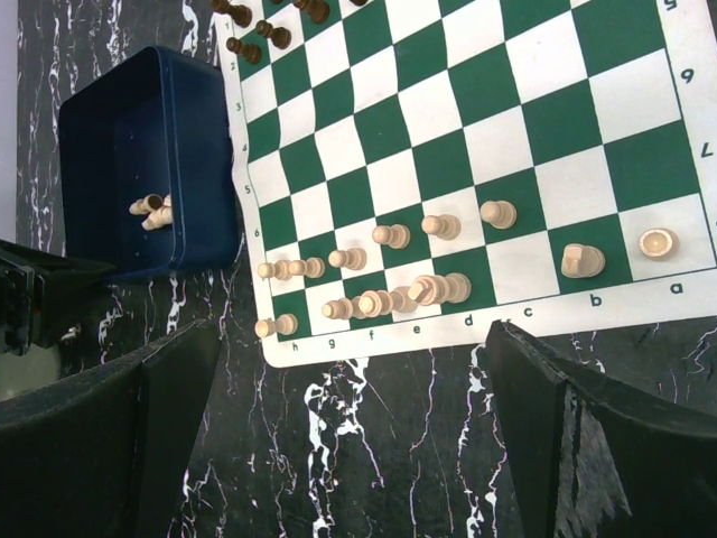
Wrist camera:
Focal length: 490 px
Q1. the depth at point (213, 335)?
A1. About 15.0 cm

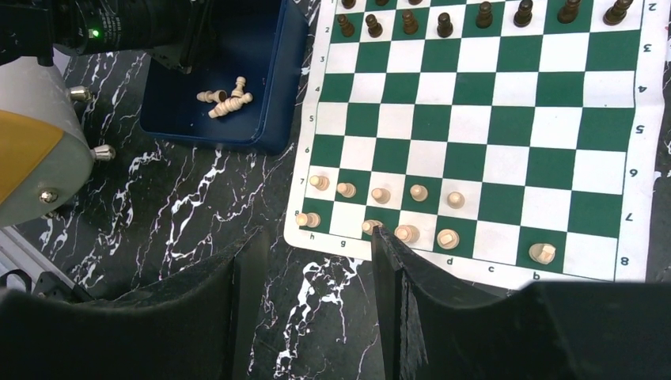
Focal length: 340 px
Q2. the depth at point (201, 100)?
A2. About 45.9 cm

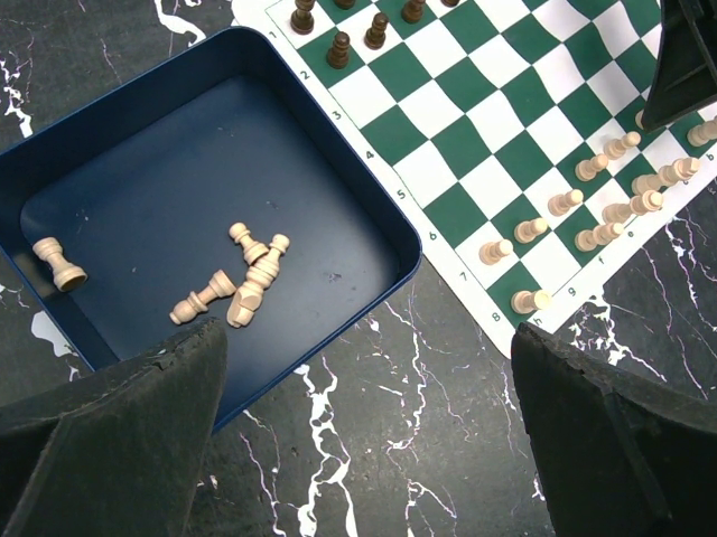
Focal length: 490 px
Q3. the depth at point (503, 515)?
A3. About 32.4 cm

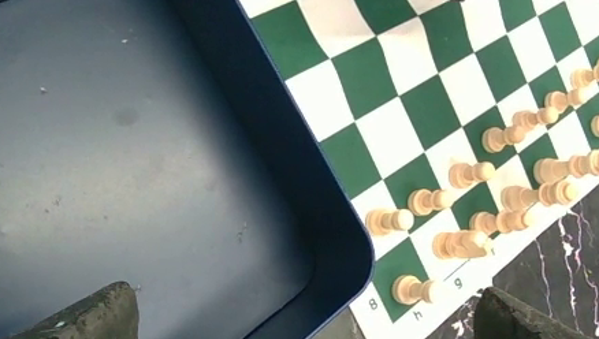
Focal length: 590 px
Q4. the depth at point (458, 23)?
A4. About 38.7 cm

